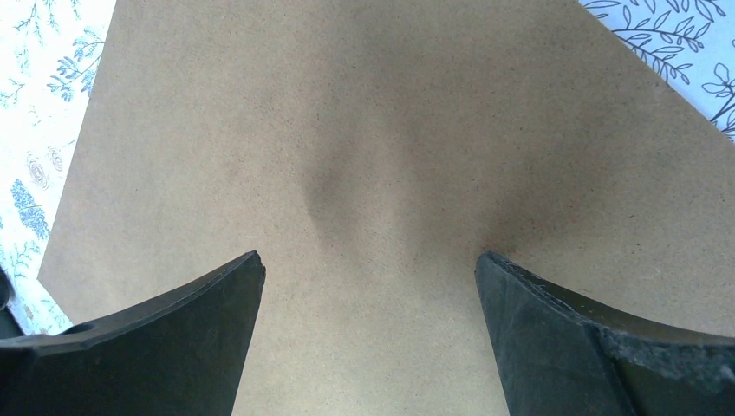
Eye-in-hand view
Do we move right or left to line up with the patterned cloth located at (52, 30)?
Left.
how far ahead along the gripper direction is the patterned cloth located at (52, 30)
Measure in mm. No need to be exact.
164 millimetres.
